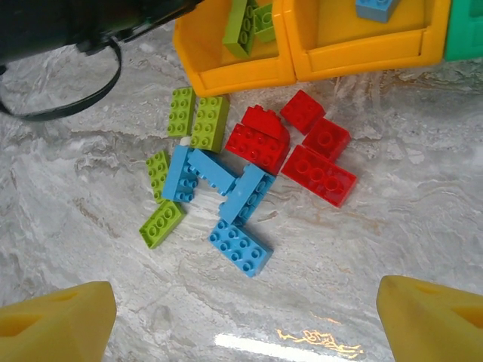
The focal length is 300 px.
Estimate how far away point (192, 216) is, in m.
0.354
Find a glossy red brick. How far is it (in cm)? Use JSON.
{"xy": [330, 182], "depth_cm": 26.5}
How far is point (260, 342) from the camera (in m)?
0.293
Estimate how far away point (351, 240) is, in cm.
27.0
